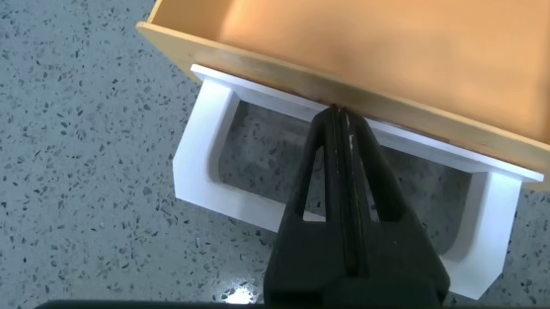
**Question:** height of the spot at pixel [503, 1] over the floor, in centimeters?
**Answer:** 1.8 cm

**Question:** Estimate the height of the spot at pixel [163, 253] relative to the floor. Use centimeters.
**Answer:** 0.0 cm

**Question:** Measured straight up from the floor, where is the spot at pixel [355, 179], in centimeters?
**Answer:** 8.7 cm

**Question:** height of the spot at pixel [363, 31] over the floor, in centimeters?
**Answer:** 2.3 cm

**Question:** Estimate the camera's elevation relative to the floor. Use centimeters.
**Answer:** 17.8 cm

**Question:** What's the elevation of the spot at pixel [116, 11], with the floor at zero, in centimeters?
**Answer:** 0.0 cm

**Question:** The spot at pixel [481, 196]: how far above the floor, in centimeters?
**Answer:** 3.6 cm

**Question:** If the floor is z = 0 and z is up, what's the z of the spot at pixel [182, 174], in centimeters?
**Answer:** 3.6 cm

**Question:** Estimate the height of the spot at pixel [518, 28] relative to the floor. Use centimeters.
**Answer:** 1.9 cm

